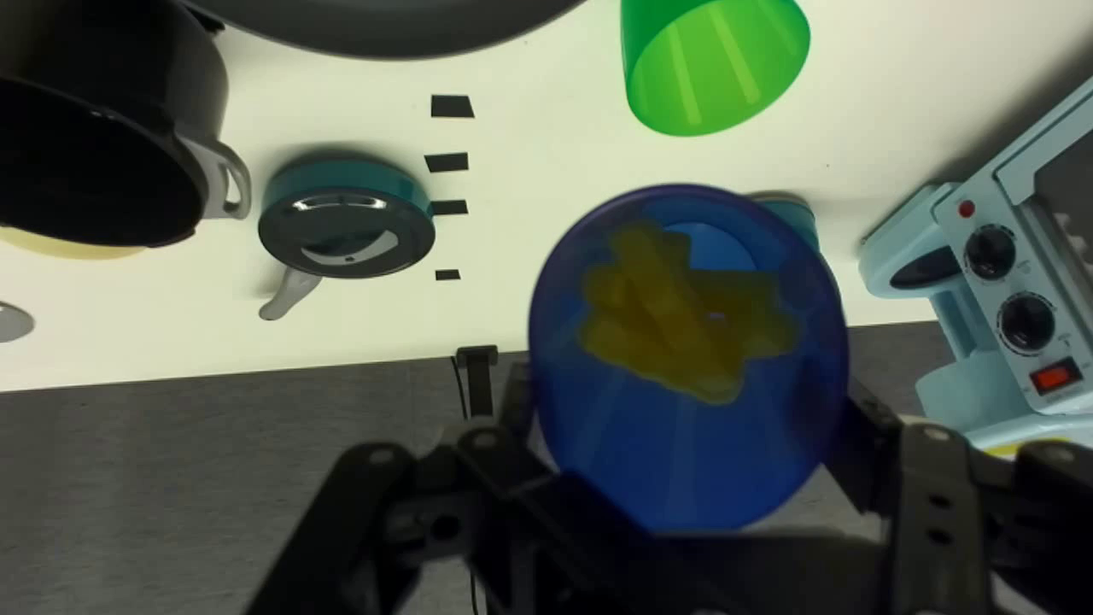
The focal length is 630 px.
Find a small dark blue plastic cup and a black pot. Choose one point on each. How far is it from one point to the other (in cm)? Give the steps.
Small dark blue plastic cup: pixel (696, 462), depth ≈ 15.1 cm
Black pot: pixel (115, 161), depth ≈ 31.2 cm
Difference in the image plane ≈ 27.5 cm
Depth difference = 31.2 − 15.1 = 16.1 cm
Straight-line distance = √(difference in the image plane² + depth difference²) = √(27.5² + 16.1²) = 31.9 cm
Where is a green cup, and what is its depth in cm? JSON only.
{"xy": [715, 52], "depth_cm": 31.2}
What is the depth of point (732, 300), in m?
0.149
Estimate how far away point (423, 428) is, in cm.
107.5
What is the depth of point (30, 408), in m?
1.091
